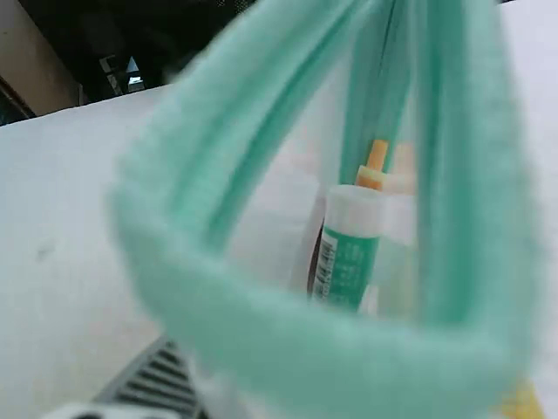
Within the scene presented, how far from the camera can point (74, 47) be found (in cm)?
119.5

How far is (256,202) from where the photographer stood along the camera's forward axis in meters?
0.32

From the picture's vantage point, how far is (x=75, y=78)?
1.25 meters

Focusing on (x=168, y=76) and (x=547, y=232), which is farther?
(x=168, y=76)

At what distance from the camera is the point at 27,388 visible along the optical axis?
24.5 cm

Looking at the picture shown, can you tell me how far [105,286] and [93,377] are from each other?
0.07 m

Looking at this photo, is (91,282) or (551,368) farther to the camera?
(91,282)

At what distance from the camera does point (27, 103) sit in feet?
2.93

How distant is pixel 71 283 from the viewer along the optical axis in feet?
0.97

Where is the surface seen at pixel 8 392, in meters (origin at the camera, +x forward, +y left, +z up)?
(0.244, 0.169, -0.115)

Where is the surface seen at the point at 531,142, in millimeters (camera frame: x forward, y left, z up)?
(313, -200, 52)

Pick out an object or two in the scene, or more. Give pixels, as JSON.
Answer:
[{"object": "green-and-white glue stick", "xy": [349, 253]}, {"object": "orange-tipped pencil", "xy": [375, 167]}]

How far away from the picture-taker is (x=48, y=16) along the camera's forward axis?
1.10 meters

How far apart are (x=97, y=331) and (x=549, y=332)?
0.28m

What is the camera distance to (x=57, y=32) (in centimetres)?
114.3

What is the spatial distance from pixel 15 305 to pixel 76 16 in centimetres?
114.2

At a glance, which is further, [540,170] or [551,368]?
[540,170]

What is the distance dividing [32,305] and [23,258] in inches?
1.99
